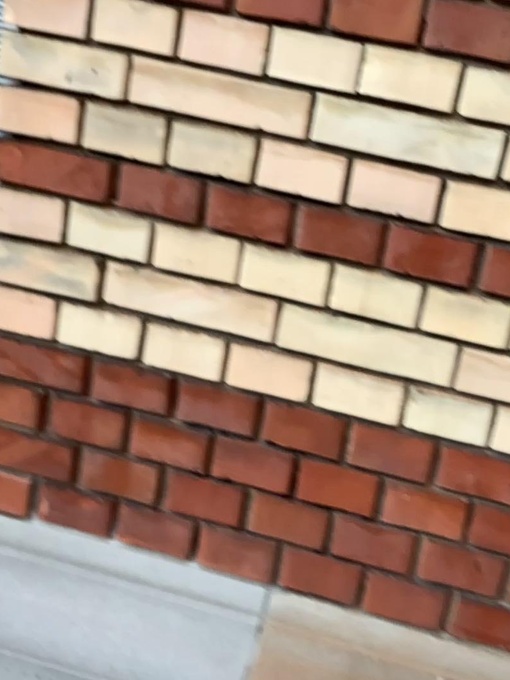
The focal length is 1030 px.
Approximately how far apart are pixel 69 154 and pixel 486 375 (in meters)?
0.63

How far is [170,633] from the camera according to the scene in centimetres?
151

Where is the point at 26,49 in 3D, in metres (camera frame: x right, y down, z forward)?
(-0.31, -0.39, 1.38)

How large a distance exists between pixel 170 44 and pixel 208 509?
653 mm

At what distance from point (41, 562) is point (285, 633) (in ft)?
1.26

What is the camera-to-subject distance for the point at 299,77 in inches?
50.7

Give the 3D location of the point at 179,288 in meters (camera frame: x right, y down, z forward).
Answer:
(-0.10, -0.07, 1.41)

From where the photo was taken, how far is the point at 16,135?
1.43 m

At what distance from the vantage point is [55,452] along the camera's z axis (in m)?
1.55

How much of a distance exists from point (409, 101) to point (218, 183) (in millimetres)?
275

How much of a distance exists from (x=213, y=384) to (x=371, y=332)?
0.78 ft

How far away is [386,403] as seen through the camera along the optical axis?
1385mm

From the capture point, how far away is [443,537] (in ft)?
4.66

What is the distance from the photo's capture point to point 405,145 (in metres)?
1.28

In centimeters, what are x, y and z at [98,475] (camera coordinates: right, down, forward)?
(-23, 20, 154)

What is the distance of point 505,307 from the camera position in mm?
1303

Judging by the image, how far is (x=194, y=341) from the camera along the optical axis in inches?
56.3
